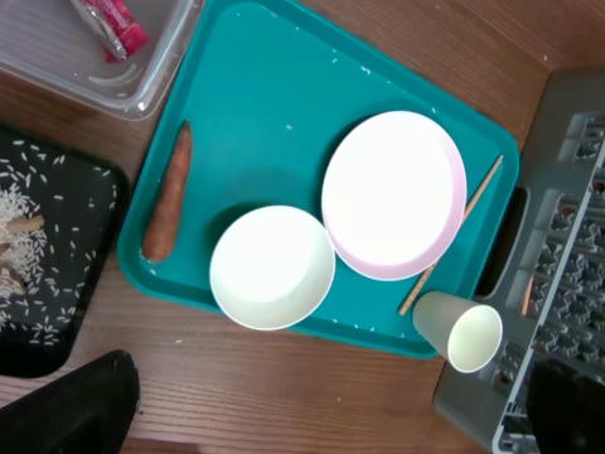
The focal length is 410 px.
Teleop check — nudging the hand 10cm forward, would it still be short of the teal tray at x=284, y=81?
Yes.
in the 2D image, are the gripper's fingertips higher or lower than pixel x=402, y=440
Higher.
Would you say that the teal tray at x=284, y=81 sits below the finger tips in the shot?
No.
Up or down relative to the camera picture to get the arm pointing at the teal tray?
Up.
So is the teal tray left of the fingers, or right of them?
Left.
